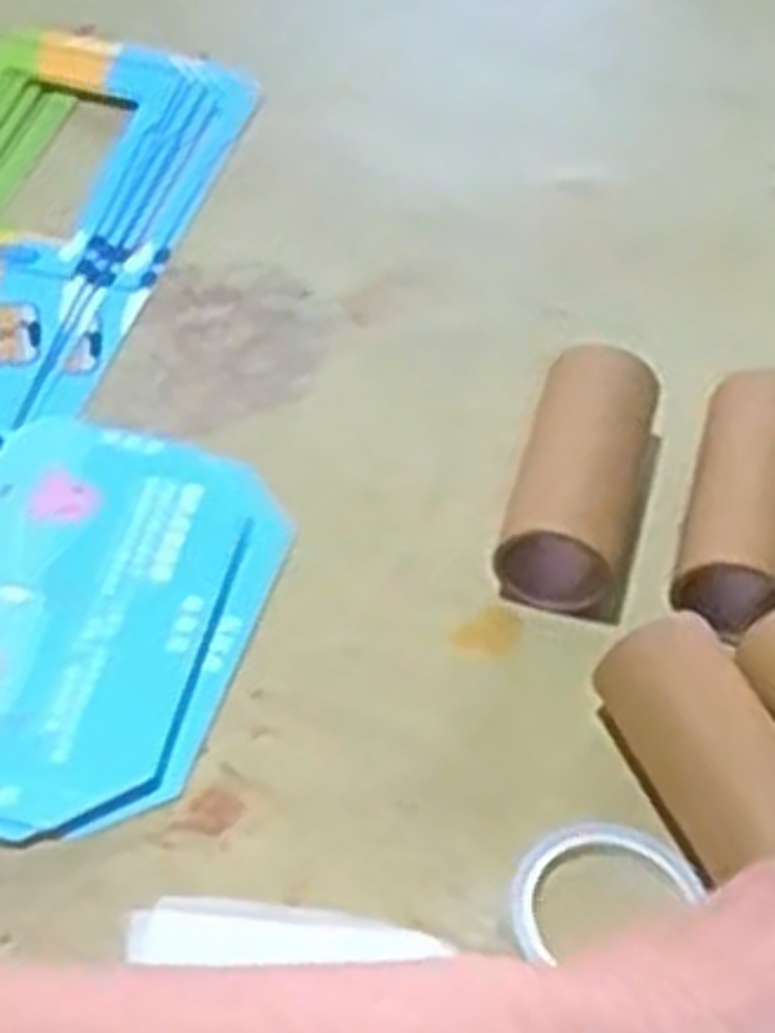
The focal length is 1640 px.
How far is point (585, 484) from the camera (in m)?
0.435
